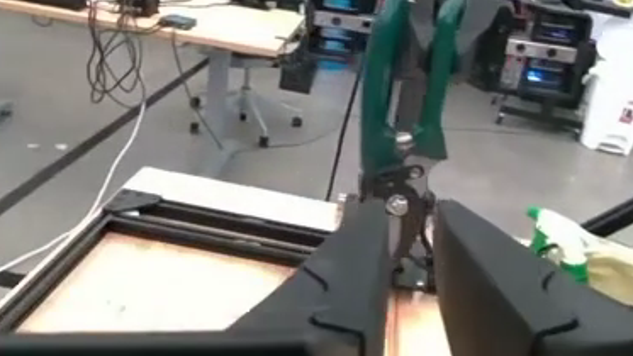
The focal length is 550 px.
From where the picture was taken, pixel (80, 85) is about 11.1 ft away.
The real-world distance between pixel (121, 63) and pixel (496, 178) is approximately 7.5 ft.
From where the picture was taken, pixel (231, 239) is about 2.5 ft away.
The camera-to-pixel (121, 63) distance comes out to 10.7 ft.
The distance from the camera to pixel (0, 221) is 7.0 ft.
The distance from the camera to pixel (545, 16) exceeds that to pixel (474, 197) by 2.4 ft.
